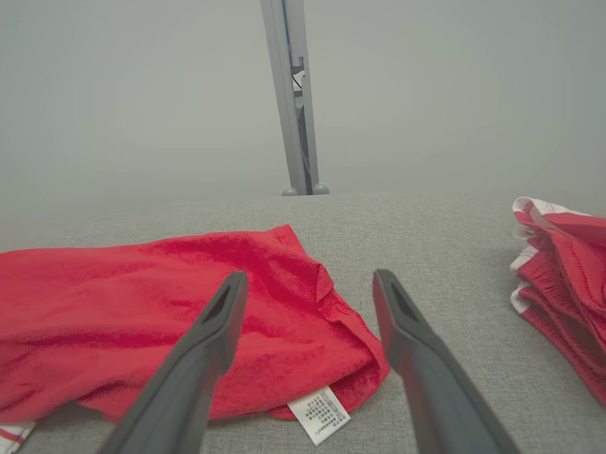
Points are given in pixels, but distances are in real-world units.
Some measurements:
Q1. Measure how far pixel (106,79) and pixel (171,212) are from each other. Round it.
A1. Approx. 17 inches

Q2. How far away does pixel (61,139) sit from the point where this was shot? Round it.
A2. Approx. 29 inches

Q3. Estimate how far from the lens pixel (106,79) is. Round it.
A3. Approx. 26 inches

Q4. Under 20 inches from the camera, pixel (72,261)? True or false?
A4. True

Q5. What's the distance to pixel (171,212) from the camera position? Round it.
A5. Approx. 17 inches

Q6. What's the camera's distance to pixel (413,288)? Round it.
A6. Approx. 10 inches

